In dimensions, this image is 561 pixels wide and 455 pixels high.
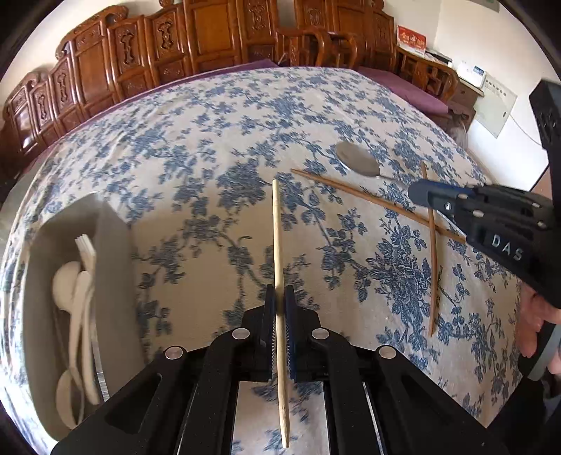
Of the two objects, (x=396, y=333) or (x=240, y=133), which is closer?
(x=396, y=333)

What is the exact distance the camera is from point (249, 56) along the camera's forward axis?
83.0cm

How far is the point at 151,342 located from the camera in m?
0.127

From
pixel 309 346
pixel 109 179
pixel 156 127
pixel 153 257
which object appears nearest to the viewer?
pixel 309 346

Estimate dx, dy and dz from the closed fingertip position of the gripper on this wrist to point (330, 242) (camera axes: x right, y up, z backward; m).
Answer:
(0.042, 0.031, -0.044)

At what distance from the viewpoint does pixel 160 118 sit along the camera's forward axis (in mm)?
306

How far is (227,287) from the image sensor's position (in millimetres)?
153

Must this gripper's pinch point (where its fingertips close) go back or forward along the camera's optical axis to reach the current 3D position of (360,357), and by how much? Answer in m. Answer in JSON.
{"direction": "back", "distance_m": 0.064}

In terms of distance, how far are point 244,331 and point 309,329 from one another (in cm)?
2.5

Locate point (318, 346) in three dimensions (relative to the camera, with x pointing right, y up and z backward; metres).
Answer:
(0.014, -0.038, -0.069)

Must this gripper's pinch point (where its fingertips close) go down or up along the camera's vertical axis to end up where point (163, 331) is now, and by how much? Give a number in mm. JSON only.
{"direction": "down", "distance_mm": 35}

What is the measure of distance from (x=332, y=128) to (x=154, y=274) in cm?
28.4

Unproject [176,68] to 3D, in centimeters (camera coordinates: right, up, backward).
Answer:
(-53.8, 88.4, -76.0)

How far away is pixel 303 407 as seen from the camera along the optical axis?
0.355 feet

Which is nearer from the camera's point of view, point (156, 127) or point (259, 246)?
point (259, 246)

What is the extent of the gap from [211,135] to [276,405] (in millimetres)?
304

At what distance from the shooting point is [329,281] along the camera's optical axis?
0.156 metres

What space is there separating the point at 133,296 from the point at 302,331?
0.144 meters

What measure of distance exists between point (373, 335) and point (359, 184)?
0.490ft

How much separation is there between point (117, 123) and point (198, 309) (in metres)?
0.464

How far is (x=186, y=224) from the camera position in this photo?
0.598 ft

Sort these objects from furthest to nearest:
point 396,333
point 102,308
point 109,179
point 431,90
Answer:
point 431,90 > point 109,179 > point 396,333 > point 102,308

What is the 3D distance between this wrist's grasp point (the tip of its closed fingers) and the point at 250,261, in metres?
0.044

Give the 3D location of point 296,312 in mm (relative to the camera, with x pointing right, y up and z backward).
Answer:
(7, -32, -90)

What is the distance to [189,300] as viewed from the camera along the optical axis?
147 mm

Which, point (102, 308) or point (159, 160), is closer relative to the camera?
point (102, 308)

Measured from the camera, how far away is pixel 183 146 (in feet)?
0.811
